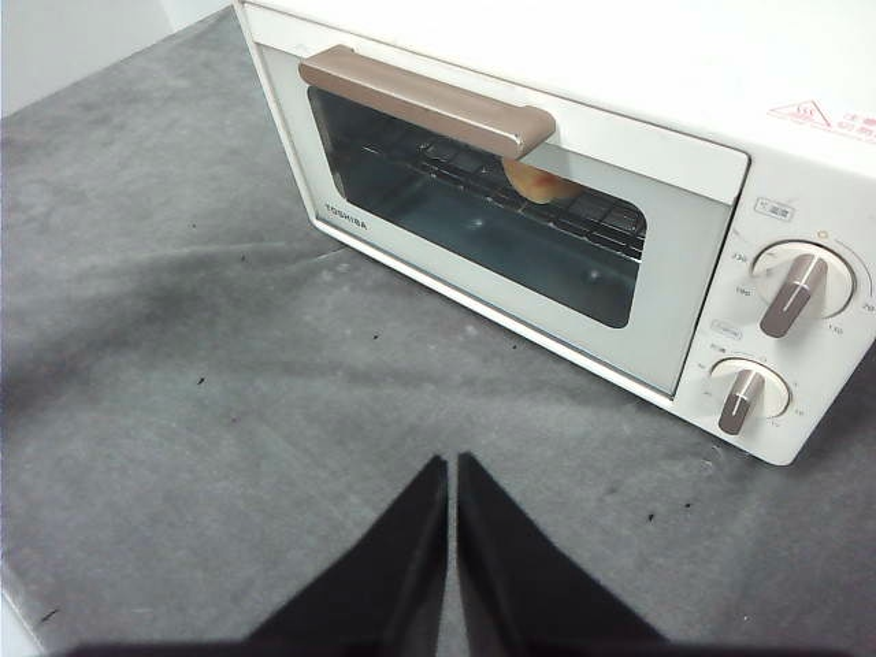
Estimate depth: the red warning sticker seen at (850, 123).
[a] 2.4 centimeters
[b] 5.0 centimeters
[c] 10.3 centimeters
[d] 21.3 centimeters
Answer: [d]
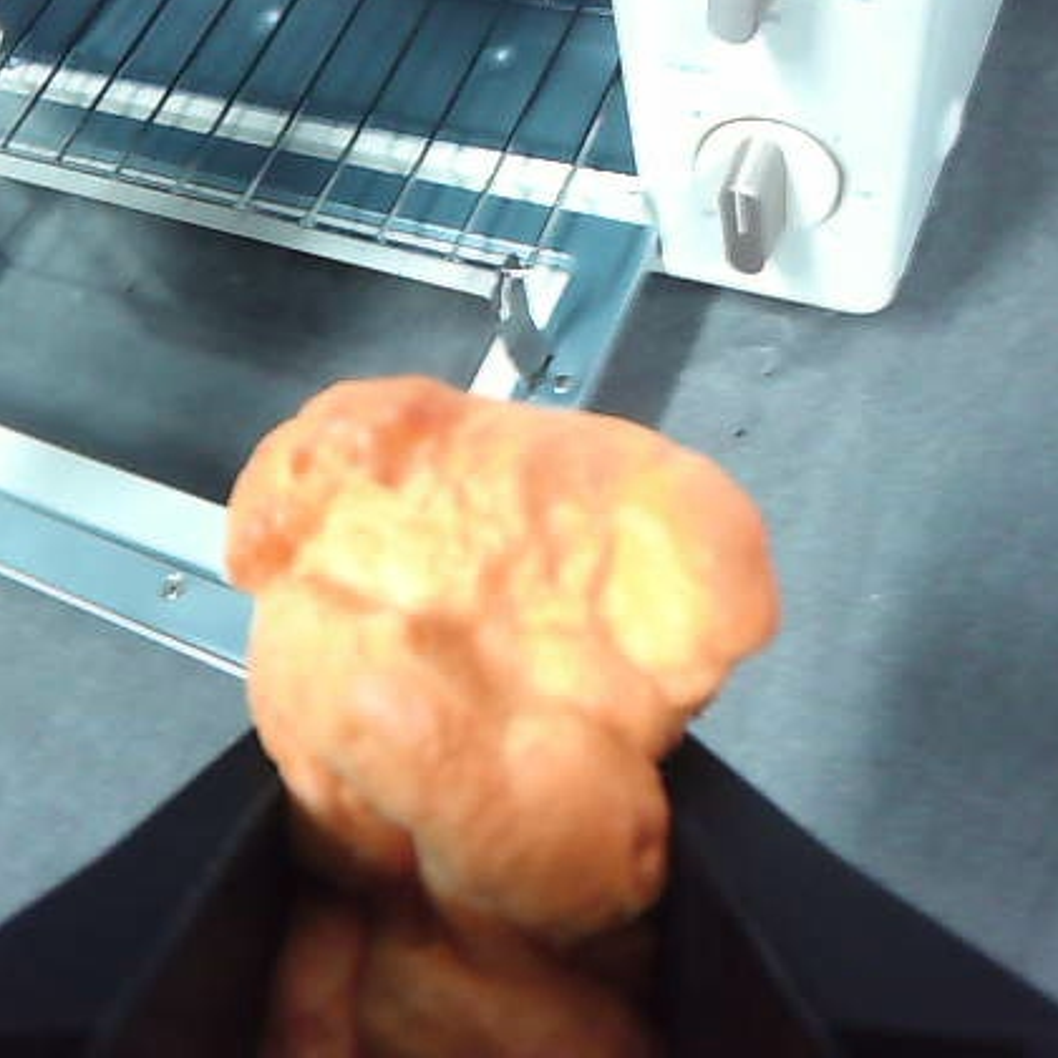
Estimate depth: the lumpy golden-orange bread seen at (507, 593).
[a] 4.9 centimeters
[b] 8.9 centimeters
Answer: [b]
